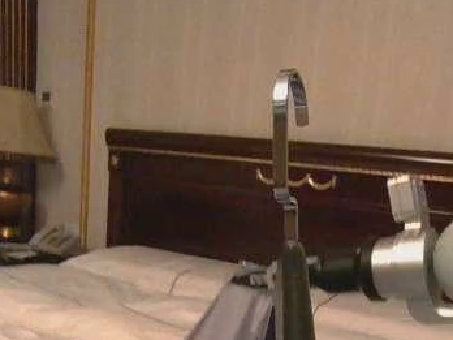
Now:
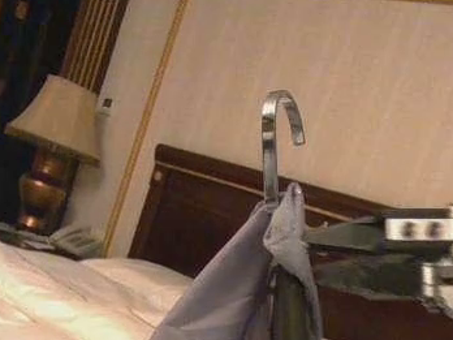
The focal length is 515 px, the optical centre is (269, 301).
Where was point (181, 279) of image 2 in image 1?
[163, 255]
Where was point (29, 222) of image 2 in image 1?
[4, 232]
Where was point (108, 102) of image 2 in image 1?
[46, 96]
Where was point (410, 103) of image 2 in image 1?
[337, 37]
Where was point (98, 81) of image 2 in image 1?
[31, 77]
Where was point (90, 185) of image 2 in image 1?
[52, 183]
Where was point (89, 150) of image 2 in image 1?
[43, 151]
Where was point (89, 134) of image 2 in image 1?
[38, 135]
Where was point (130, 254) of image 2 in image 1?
[108, 243]
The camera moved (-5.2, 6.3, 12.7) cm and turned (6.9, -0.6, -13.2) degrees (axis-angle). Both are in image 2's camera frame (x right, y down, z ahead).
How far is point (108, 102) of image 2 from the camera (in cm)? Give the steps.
Same point in image 1: (46, 96)
Lens distortion: small
Corrected for the turn = (46, 96) rotated by (-6.9, 0.6, 13.2) degrees = (105, 123)
Shift in y = 123 - 102 = 21 px
Pixels from centre = 123 - 301 = -178 px
Depth = (focal length * move down - pixels from centre * move ahead) / shift = (515 * 6.3 - (-178) * 12.7) / 21 = (3244.5 - (-2260.6)) / 21 = 5505.1 / 21 = 262.1 cm
